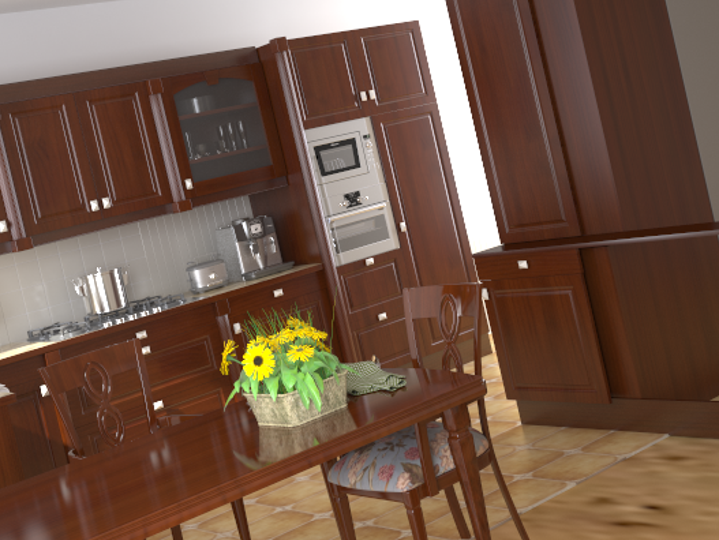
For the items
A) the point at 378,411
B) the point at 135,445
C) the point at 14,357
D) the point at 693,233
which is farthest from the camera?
the point at 14,357

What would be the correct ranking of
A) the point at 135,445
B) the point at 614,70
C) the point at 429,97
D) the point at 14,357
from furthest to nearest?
the point at 429,97 > the point at 14,357 > the point at 614,70 > the point at 135,445

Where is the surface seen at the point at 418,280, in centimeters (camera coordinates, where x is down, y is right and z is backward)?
(6, 34, -690)

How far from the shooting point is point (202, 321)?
6.08 metres

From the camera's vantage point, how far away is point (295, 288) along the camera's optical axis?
641 cm

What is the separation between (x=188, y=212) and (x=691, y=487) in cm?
348

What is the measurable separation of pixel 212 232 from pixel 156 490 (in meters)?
4.24

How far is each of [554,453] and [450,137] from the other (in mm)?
3384

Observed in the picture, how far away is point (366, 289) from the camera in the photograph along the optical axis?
6.68 meters

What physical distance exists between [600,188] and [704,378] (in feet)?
3.05

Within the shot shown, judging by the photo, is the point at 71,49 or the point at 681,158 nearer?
the point at 681,158

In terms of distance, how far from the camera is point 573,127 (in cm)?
492

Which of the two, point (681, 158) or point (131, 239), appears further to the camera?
point (131, 239)

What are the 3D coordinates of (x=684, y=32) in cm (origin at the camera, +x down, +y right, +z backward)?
(-104, 142, -514)

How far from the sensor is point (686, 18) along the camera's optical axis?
516cm

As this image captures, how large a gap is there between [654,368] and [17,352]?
282cm

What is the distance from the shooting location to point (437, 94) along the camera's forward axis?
7.80 meters

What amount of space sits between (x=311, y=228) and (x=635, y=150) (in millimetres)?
2135

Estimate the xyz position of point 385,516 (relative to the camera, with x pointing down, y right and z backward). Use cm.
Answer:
(92, 10, -461)

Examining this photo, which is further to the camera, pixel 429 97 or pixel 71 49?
pixel 429 97

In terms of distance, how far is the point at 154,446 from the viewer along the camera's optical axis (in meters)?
3.07

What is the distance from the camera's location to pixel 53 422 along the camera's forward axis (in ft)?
18.5

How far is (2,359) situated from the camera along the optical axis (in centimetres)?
545
